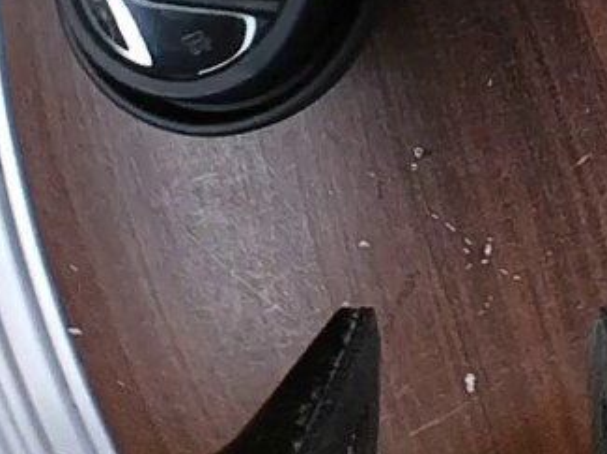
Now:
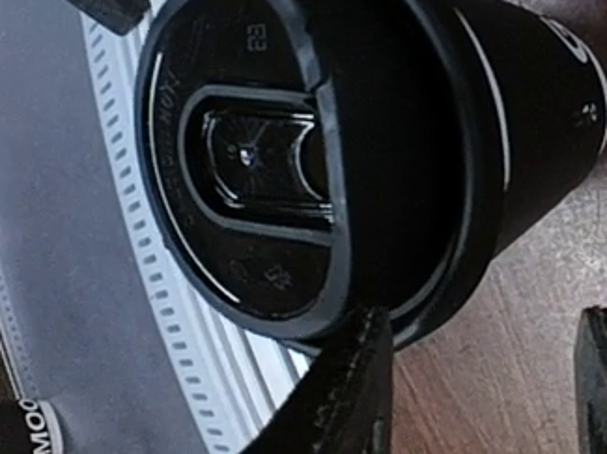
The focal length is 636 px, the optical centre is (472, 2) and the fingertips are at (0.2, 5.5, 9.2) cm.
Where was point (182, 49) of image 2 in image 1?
out of view
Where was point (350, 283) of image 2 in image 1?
[288, 37]
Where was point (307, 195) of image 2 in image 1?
out of view
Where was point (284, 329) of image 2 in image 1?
[187, 90]
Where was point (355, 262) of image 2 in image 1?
[298, 18]
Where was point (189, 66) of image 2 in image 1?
out of view
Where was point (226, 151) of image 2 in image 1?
out of view
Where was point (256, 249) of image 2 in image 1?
[175, 16]
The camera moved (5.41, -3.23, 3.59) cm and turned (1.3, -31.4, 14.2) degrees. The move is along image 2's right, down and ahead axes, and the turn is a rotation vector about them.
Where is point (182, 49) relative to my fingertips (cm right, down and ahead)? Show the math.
In image 1: out of view, so can't triangulate
Depth by eye ≈ 11.5 cm
Right of the camera ≈ -5.7 cm
Down from the camera ≈ 0.9 cm
From the fingertips = (right, down, depth) − fingertips = (-5.7, 0.9, 11.5) − (0.2, 5.5, 9.2) = (-5.9, -4.6, 2.3) cm
Between the fingers? no
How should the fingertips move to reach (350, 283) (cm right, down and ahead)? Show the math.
In image 1: (288, 37)
Lens distortion: noticeable, but triangulation still works here
Corrected for the turn = (288, 37) rotated by (-1.3, 31.4, -14.2) degrees = (658, 52)
Shift in x = 658 − 350 = 308 px
Pixels from centre = 658 − 472 = 186 px
Depth = (focal length × move right − pixels from centre × move ahead) / shift = (636 × 5.41 − 186 × 3.59) / 308 = (3440.76 − 667.74) / 308 = 2773.02 / 308 = 9.0 cm
Right of the camera ≈ -1.9 cm
Down from the camera ≈ 4.3 cm
From the fingertips = (right, down, depth) − fingertips = (-1.9, 4.3, 9.0) − (0.2, 5.5, 9.2) = (-2.1, -1.2, -0.2) cm
Between the fingers? maybe
